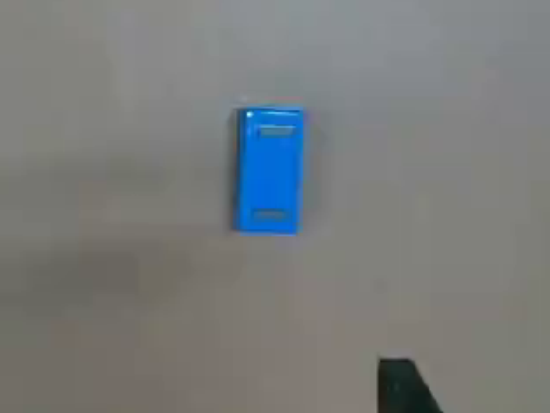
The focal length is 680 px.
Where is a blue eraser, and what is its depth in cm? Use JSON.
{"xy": [272, 133], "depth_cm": 57.7}
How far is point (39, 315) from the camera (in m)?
0.62
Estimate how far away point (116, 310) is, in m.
0.62
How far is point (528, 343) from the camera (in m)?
0.63
